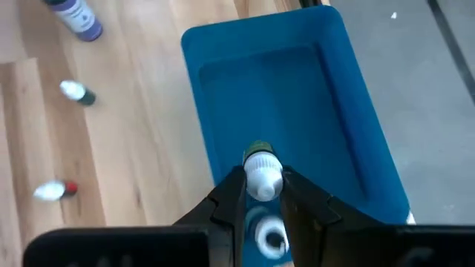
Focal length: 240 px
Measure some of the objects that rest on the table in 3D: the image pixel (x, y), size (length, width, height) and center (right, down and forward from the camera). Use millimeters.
- white and red bottle: [53, 190]; [19, 19, 41]; [-192, 60, 258] mm

